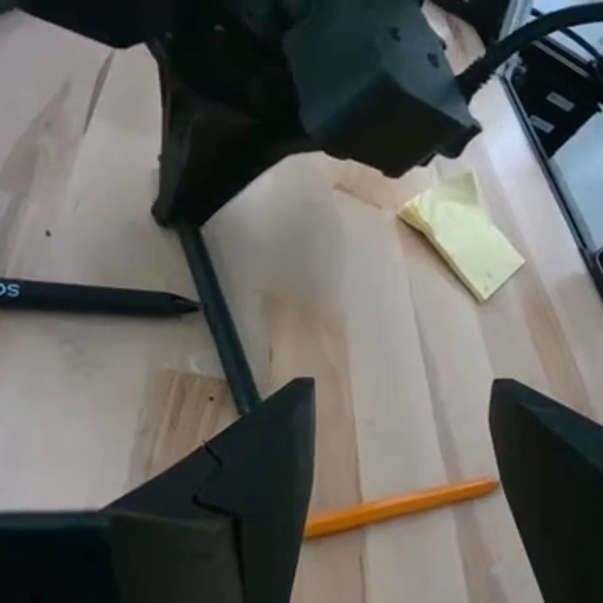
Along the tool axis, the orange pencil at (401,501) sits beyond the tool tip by 7.9 cm.
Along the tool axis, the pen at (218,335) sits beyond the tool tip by 10.6 cm.
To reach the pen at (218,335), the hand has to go left.
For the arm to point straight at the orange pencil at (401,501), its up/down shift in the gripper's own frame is 9.1 cm down.
